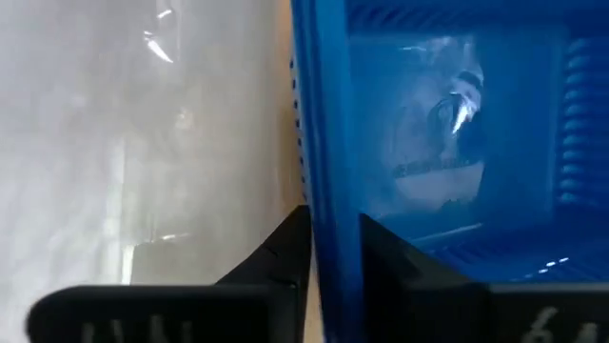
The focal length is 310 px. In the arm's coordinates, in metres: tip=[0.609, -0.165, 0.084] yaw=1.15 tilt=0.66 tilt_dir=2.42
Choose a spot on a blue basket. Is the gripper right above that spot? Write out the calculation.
Blue basket: at (498, 203)
Going straight down, the gripper lands at: (297, 236)
Error right in the image ~ 0.125 m
Error up in the image ~ 0.021 m
Image right, in the arm's axes = (cos(yaw), sin(yaw)) = (cos(1.15), sin(1.15)) = (0.408, 0.913)
Image up, in the arm's axes = (-sin(yaw), cos(yaw)) = (-0.913, 0.408)
Move = error right * image right + error up * image up = 0.125 * (0.408, 0.913) + 0.021 * (-0.913, 0.408) = (0.032, 0.123) m
New position = tip + move = (0.609, -0.165) + (0.032, 0.123) = (0.641, -0.042) m
Distance to move = sqrt(0.032**2 + 0.123**2) = 0.127 m
Lined up (within 0.02 m)? 0.127 >= 0.02, so no
